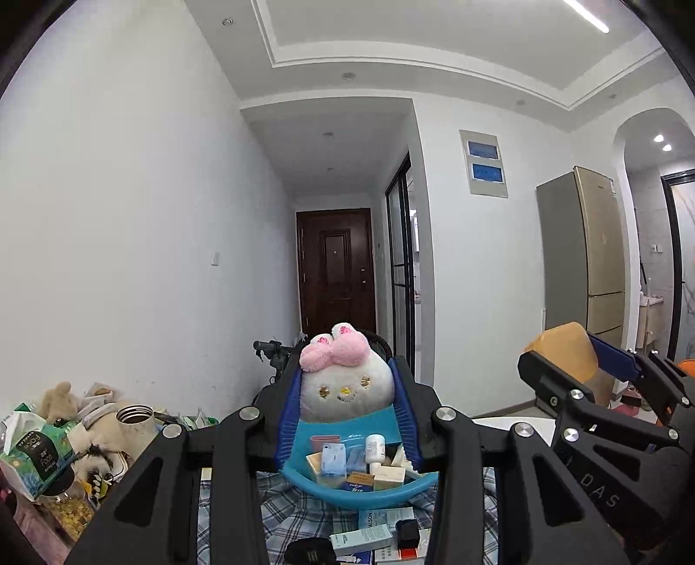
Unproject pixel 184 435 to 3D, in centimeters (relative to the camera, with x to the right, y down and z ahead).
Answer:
(-4.8, 4.2, 5.9)

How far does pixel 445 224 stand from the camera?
1575 millimetres

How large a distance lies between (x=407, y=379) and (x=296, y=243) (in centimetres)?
425.4

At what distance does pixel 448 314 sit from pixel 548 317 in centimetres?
85.5

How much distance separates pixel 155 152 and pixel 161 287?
51.9 cm

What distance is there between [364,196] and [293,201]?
1.143m

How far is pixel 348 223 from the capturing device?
4.188m

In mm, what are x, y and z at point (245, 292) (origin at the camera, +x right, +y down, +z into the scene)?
(-720, -8, 1799)

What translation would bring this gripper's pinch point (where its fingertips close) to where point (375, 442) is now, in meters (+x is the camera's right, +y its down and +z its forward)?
(0.057, 0.259, 0.337)

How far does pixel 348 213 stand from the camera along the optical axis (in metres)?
4.177

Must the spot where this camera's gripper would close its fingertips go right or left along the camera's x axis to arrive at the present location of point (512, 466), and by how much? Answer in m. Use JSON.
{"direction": "right", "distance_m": 0.045}

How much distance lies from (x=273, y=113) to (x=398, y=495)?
221.6cm

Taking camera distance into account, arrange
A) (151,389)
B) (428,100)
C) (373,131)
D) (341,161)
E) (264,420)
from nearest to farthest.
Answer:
(264,420)
(151,389)
(428,100)
(373,131)
(341,161)

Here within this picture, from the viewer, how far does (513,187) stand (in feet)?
5.090

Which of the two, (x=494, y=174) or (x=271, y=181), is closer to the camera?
(x=494, y=174)

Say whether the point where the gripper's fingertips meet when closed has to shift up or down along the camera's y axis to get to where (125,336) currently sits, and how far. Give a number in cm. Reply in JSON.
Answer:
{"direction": "down", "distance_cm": 9.7}

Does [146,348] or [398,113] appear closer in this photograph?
[146,348]

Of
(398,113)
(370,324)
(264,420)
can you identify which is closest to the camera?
(264,420)

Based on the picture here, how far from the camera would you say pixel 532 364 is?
0.113 meters

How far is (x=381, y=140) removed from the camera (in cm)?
226.9

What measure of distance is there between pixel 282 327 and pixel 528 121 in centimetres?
323.9

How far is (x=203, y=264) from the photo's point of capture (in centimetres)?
118.4

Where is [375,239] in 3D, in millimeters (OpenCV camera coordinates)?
(437, -816, 3997)

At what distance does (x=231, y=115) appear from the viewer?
1.349m

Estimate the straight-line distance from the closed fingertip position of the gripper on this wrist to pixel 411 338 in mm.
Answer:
2612

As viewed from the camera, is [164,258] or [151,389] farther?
[164,258]

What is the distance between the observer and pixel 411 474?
0.395m
